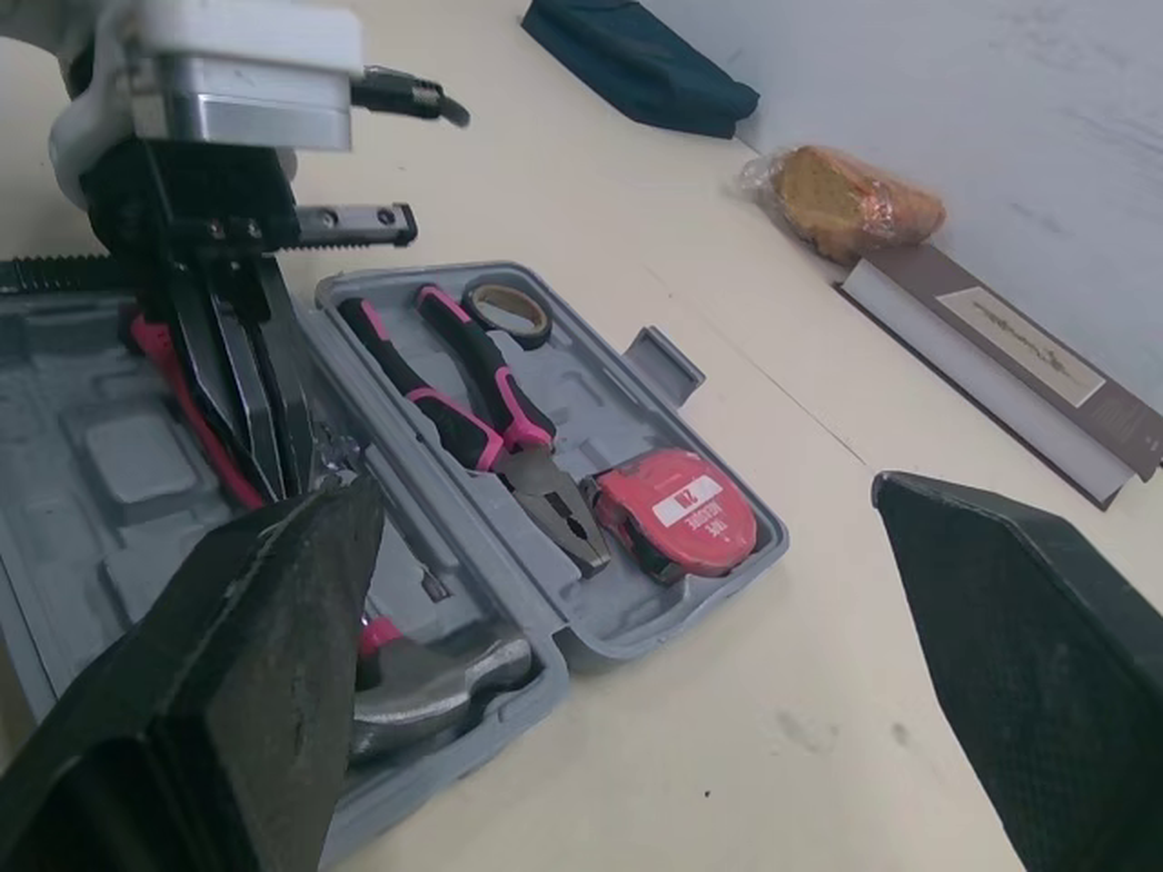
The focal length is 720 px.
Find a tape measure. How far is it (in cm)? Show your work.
Location: (673, 507)
Edges: (630, 462), (730, 570)
Span in pixels = √((730 − 630)² + (570 − 462)²) = 147 px
Physical span ≈ 5.6 cm
Distance from the camera = focal length × physical span ÷ span in pixels = 720 × 5.6 ÷ 147 = 27.4 cm
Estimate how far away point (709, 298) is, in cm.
48.7
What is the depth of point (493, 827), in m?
0.191
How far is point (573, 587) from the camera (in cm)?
24.5
